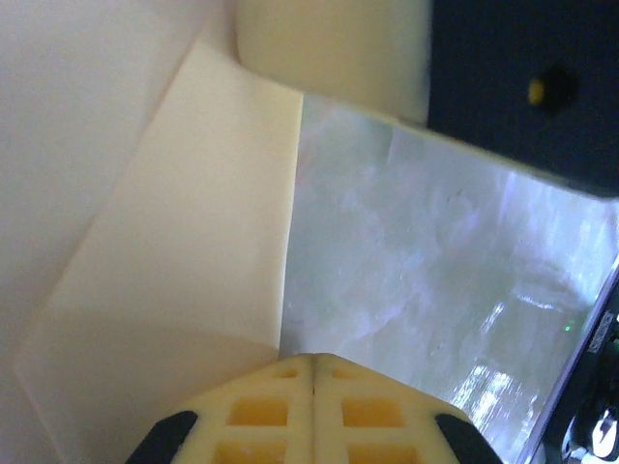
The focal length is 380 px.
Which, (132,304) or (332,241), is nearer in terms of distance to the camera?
(132,304)

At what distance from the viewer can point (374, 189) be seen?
0.103 metres

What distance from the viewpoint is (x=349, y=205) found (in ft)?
0.321

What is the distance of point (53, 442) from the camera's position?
6.2 cm

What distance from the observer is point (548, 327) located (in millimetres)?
219

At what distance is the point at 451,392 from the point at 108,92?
153 millimetres

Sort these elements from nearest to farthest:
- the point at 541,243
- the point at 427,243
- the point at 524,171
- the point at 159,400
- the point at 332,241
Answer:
the point at 524,171 → the point at 159,400 → the point at 332,241 → the point at 427,243 → the point at 541,243

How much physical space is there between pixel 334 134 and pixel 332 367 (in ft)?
0.175

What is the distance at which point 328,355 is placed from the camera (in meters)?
0.089

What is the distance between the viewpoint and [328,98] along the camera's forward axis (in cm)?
5.7

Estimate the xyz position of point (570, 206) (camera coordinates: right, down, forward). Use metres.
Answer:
(0.146, -0.014, 0.211)

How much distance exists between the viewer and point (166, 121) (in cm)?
6.6

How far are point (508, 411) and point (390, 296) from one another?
135 mm

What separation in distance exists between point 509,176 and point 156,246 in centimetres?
14.3

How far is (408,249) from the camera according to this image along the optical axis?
0.117 meters

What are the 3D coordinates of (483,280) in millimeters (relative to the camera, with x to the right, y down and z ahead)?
(71, 20, 154)

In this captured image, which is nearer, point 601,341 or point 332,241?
point 332,241

